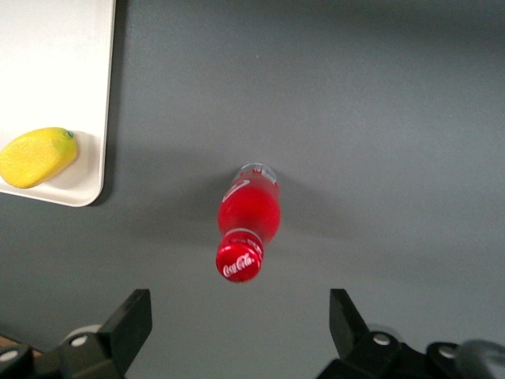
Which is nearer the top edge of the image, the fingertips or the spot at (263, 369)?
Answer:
The fingertips are nearer the top of the image than the spot at (263, 369).
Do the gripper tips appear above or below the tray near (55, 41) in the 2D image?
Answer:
In the 2D image, the gripper tips are below the tray near (55, 41).
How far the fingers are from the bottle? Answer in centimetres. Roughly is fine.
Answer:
The fingertips are 8 centimeters from the bottle.
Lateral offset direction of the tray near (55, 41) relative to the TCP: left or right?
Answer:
left
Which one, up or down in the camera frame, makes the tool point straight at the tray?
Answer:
That's a move up.
